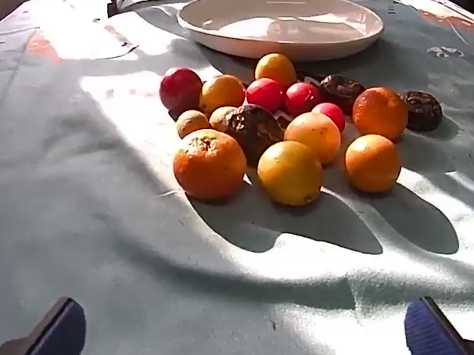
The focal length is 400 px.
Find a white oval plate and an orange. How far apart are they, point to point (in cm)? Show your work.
White oval plate: pixel (255, 21), depth ≈ 50.7 cm
Orange: pixel (209, 164), depth ≈ 23.3 cm
Difference across the image ≈ 21.6 cm
Depth difference = 50.7 - 23.3 = 27.4 cm
Distance = √(difference across the image² + depth difference²) = √(21.6² + 27.4²) = 34.9 cm
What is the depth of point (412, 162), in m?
0.278
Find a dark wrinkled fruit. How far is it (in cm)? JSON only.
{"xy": [423, 105], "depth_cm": 30.9}
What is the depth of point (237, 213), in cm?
24.1
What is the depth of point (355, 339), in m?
0.170
